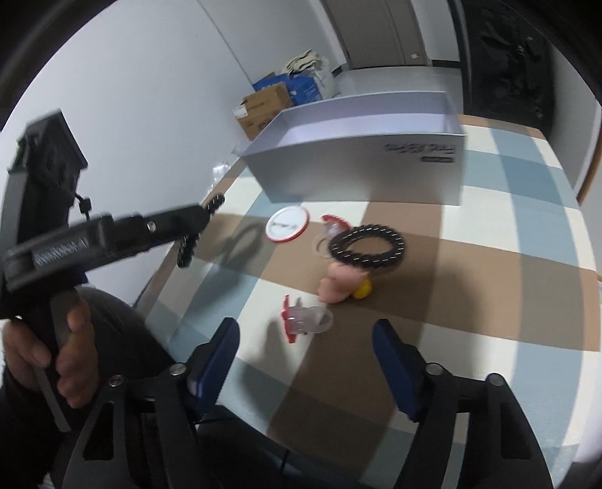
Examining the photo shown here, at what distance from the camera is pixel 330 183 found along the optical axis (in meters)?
0.186

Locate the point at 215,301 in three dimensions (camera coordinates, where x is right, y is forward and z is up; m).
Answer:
(-0.080, 0.190, -0.035)

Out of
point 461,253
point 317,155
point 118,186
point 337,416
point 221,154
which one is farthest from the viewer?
point 221,154

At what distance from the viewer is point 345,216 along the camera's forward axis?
0.621 ft

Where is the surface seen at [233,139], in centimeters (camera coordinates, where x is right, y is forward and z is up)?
(-40.1, 108.5, 66.0)

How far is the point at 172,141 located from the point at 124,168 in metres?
0.256

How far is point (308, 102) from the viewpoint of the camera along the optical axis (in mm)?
1125

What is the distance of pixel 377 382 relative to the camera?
4.43 inches

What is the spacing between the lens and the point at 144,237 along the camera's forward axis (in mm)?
105

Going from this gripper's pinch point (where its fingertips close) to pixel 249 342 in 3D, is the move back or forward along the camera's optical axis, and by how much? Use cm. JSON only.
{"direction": "forward", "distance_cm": 2.7}

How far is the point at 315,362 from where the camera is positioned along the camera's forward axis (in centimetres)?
13.2

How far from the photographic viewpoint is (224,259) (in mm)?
215

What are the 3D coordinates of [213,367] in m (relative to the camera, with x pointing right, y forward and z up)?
(-0.035, 0.076, -0.040)

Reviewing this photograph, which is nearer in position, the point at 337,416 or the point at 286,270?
the point at 337,416

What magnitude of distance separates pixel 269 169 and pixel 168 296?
17.1 cm

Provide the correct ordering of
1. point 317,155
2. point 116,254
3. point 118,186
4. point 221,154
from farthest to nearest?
1. point 221,154
2. point 118,186
3. point 317,155
4. point 116,254

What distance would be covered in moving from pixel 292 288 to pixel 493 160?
0.759 ft

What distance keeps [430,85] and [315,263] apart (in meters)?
1.843

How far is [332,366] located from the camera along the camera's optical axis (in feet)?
0.419

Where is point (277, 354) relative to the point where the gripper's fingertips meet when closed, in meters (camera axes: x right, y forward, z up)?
(-0.021, 0.015, -0.025)

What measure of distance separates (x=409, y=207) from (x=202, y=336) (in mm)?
201

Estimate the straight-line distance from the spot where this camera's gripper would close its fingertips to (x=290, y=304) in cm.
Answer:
3.6

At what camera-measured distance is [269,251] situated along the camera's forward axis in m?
0.198

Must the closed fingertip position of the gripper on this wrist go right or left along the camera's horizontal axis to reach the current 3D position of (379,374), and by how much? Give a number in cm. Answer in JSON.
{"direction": "right", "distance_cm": 3.9}

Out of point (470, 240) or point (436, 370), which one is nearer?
point (436, 370)

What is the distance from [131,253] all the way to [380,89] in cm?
182.9

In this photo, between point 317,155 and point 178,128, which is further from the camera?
point 178,128
